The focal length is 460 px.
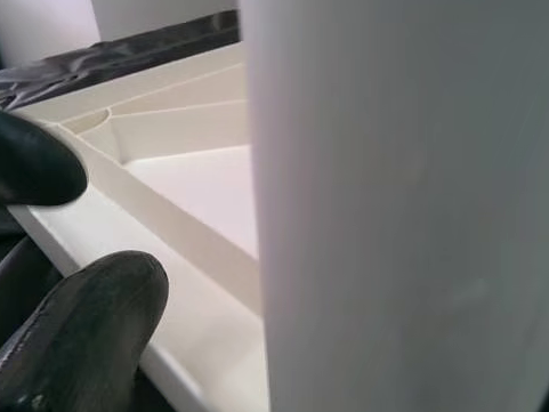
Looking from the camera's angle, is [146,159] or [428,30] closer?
[428,30]

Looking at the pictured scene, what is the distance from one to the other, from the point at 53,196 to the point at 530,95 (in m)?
0.094

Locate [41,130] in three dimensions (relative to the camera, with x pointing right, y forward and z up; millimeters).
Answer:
(-51, 99, 16)

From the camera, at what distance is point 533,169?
0.051 meters

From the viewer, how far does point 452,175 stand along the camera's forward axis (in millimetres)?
51

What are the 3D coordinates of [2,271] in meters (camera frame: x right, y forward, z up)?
(-0.120, 0.199, -0.029)

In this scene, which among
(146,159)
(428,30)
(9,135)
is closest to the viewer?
(428,30)

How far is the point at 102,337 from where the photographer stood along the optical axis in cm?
6.7

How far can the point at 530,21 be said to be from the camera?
0.144 ft

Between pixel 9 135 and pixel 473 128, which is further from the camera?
pixel 9 135

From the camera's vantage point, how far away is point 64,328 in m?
0.064

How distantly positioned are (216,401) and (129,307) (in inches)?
1.70

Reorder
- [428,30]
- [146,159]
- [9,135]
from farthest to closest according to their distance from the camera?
[146,159] → [9,135] → [428,30]

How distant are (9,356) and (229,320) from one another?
0.081m

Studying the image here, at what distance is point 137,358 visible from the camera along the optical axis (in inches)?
3.13

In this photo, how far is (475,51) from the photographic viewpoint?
0.150ft

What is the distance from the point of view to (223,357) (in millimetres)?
121

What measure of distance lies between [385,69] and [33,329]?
0.059m

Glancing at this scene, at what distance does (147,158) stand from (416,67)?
0.854 ft

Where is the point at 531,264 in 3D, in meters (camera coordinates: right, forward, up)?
(0.030, 0.055, -0.007)

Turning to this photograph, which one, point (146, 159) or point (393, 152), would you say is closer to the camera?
point (393, 152)

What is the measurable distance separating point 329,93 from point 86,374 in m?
0.048

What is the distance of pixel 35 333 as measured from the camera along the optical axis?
6.4cm
